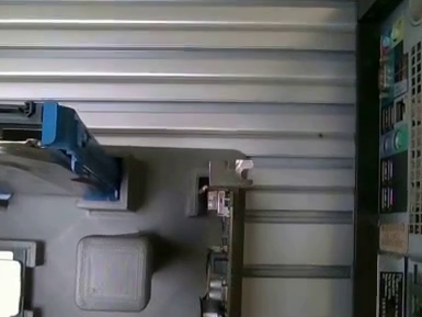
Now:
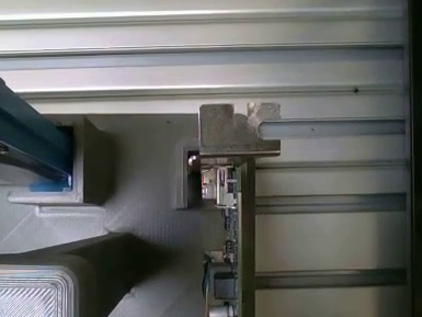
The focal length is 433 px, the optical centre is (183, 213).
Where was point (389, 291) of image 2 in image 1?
[338, 282]
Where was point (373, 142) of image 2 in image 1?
[331, 173]
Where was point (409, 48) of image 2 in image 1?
[356, 109]
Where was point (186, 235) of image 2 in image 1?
[195, 235]
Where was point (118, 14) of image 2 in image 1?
[151, 75]
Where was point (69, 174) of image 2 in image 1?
[116, 189]
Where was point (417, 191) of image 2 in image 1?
[359, 210]
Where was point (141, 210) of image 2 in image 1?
[163, 216]
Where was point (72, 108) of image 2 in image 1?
[115, 140]
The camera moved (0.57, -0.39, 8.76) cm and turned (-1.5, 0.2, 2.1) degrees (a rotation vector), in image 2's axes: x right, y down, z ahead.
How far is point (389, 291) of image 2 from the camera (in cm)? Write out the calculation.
In image 1: (338, 282)
Lens distortion: small
Corrected for the turn = (338, 282) rotated by (1.5, -0.2, -2.1) degrees = (338, 265)
Shift in x = 338 − 389 = -51 px
Pixels from centre = 338 − 183 = 155 px
Depth = (focal length × move right − pixels from centre × move ahead) ÷ shift = (433 × 0.57 − 155 × 8.76) ÷ (-51) = (246.81 − 1357.8) ÷ (-51) = -1110.99 ÷ (-51) = 21.8 cm
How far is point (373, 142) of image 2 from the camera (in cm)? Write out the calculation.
In image 1: (331, 173)
Lens distortion: small
Corrected for the turn = (331, 173) rotated by (1.5, -0.2, -2.1) degrees = (328, 156)
Shift in x = 328 − 373 = -45 px
Pixels from centre = 328 − 183 = 145 px
Depth = (focal length × move right − pixels from centre × move ahead) ÷ shift = (433 × 0.57 − 145 × 8.76) ÷ (-45) = (246.81 − 1270.2) ÷ (-45) = -1023.39 ÷ (-45) = 22.7 cm
